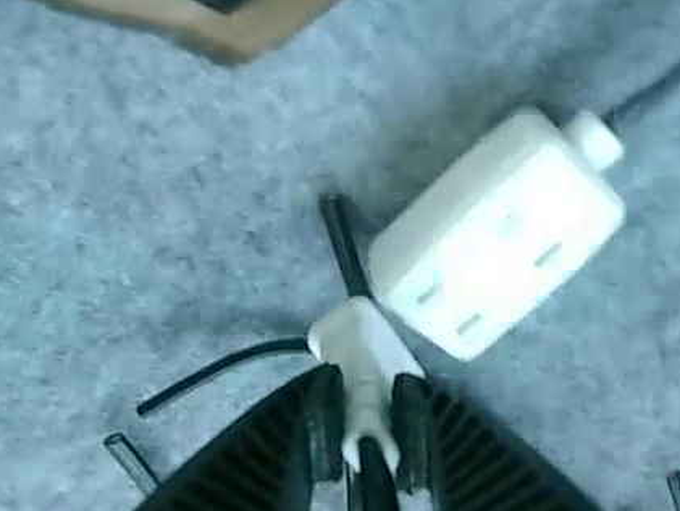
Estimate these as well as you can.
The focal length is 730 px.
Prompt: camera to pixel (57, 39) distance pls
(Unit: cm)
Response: 14.7 centimeters

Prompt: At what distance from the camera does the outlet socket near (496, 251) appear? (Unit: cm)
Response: 14.9 centimeters

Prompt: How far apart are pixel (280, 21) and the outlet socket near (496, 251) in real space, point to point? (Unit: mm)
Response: 64 millimeters

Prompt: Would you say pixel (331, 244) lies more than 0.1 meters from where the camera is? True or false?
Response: True

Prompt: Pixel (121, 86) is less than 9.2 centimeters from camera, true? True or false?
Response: False

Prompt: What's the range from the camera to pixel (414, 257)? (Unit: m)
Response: 0.151 meters

